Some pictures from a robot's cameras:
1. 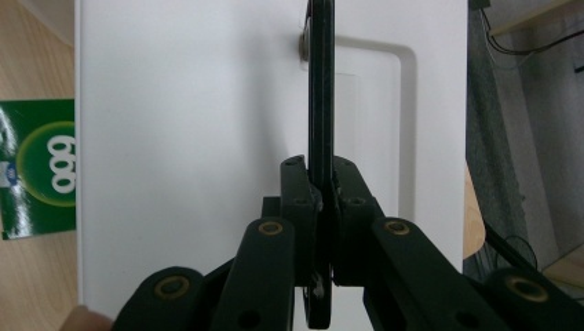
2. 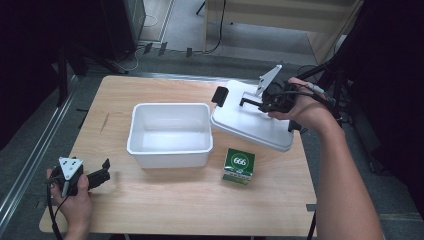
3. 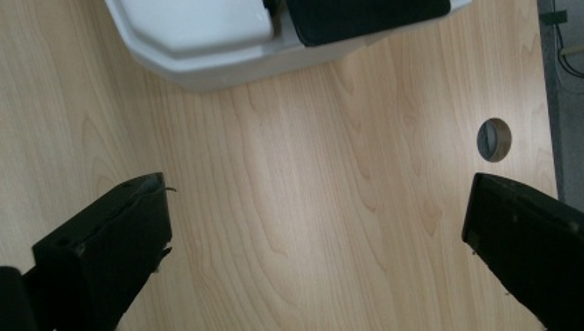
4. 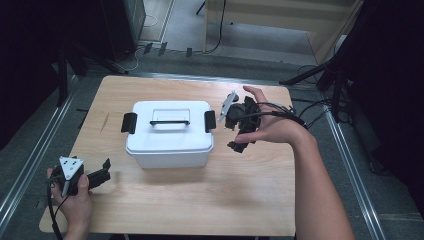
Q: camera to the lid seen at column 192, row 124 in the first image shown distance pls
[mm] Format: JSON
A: {"value_mm": 137}
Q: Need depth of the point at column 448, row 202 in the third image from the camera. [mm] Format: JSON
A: {"value_mm": 319}
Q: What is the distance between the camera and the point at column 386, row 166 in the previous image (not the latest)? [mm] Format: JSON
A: {"value_mm": 297}
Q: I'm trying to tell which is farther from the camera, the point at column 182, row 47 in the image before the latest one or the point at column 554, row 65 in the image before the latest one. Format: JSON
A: {"value": "point at column 554, row 65 in the image before the latest one"}
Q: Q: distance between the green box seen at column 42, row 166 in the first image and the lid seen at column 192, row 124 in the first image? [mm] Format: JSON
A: {"value_mm": 121}
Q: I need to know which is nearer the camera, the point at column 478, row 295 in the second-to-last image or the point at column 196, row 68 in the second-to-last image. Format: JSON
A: {"value": "point at column 196, row 68 in the second-to-last image"}
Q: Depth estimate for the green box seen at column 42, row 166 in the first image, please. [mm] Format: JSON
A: {"value_mm": 185}
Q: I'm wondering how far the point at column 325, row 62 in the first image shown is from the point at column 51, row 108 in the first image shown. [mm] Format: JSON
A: {"value_mm": 189}
